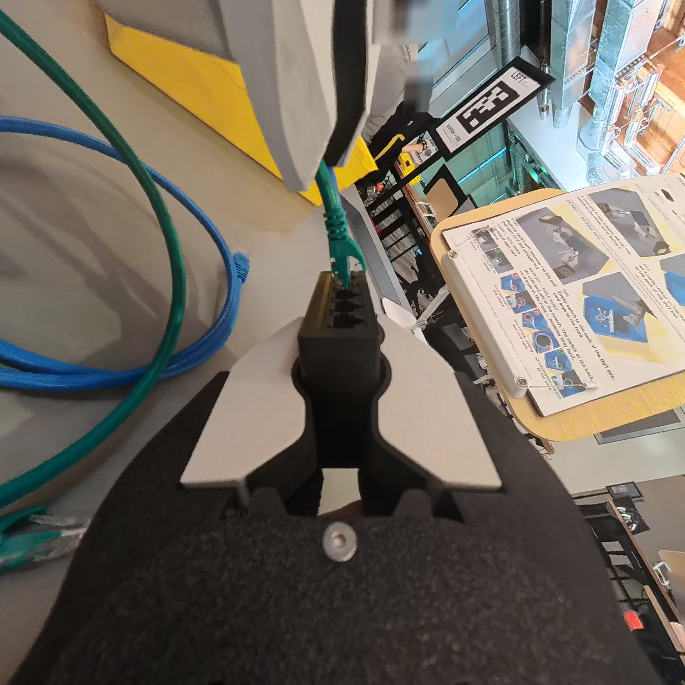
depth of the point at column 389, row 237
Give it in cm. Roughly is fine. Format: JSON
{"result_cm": 442}
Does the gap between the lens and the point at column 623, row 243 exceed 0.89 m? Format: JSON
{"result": false}
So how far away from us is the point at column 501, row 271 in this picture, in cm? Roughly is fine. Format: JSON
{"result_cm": 40}
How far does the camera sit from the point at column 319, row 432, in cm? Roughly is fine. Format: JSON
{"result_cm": 10}
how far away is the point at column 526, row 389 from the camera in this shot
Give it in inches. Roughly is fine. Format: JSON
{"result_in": 13}
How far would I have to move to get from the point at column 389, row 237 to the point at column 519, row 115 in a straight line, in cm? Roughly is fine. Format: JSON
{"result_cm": 320}
